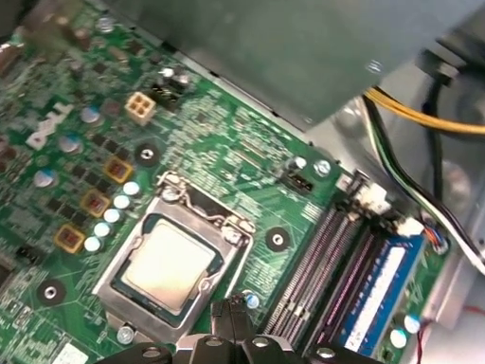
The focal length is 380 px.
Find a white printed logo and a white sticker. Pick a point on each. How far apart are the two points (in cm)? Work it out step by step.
White printed logo: at (36, 140), depth ≈ 17.7 cm
White sticker: at (70, 360), depth ≈ 16.1 cm
Difference across the image ≈ 9.9 cm
Depth difference = 17.7 - 16.1 = 1.6 cm
Distance = sqrt(difference across the image^2 + depth difference^2) = sqrt(9.9^2 + 1.6^2) = 10.0 cm
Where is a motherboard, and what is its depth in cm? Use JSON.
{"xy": [108, 192], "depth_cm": 17.4}
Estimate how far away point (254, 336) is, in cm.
11.6
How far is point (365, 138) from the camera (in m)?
0.208
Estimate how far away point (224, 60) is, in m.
0.186
